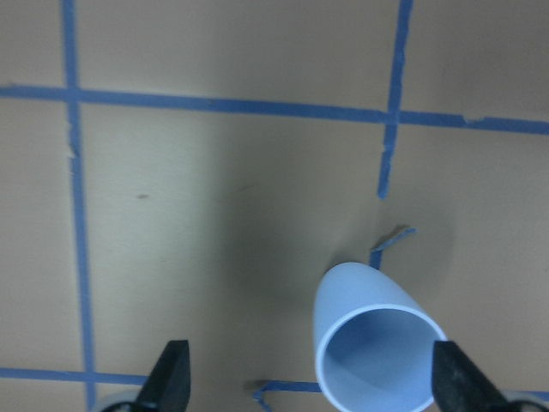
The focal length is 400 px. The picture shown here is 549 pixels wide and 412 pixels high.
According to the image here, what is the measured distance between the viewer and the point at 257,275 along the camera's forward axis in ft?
1.093

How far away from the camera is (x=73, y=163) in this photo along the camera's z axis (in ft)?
1.017

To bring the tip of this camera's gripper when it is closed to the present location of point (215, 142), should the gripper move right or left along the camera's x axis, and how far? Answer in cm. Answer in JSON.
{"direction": "left", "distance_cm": 6.0}

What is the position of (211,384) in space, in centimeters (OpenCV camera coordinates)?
(-5.8, 15.9, 35.6)

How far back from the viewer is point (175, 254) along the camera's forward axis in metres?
0.328

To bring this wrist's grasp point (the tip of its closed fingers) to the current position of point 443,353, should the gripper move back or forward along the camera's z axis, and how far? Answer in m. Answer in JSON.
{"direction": "back", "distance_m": 0.025}

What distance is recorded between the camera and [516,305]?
0.342 m

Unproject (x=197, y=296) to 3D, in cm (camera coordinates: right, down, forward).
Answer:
(-6.7, 7.5, 33.7)

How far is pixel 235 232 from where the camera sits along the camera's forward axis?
1.064 feet

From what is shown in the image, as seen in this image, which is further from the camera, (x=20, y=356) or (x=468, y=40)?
(x=20, y=356)

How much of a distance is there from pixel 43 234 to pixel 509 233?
381mm

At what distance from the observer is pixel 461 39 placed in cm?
29.3

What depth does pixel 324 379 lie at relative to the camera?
240 mm

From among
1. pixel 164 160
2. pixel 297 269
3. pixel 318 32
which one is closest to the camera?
pixel 318 32

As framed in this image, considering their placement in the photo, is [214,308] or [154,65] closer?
[154,65]

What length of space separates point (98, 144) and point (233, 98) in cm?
11.1

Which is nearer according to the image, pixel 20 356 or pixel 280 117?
pixel 280 117

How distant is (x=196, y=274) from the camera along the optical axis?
332mm

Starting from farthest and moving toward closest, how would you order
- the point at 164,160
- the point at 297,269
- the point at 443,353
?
the point at 297,269, the point at 164,160, the point at 443,353

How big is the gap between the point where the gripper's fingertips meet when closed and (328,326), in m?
0.079

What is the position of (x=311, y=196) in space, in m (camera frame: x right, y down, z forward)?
(0.028, -0.009, 0.319)

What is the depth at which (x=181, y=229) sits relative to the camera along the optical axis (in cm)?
32.3

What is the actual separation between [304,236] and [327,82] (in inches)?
4.78

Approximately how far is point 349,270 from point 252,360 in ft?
0.409

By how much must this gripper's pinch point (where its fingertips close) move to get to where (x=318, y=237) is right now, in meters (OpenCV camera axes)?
(0.022, -0.033, 0.166)

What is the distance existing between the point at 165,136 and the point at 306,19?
135mm

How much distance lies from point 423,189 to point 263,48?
16.5cm
